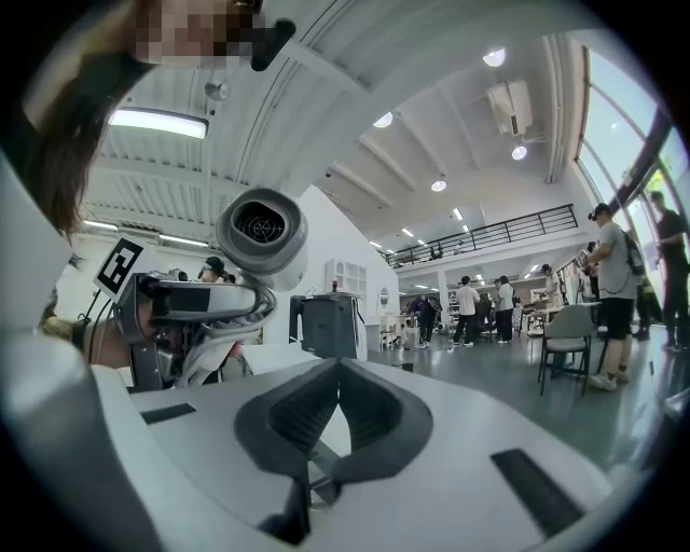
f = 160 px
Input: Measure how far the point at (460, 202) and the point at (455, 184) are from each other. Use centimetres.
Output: It comes to 51.0 centimetres.
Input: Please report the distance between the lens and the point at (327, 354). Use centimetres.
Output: 123.5 centimetres or so.
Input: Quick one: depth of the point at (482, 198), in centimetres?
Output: Approximately 329.9 centimetres.
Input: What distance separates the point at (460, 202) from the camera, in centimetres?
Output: About 361.1 centimetres.
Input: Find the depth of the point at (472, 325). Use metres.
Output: It's 2.377 metres away.
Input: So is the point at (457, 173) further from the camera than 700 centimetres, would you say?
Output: No
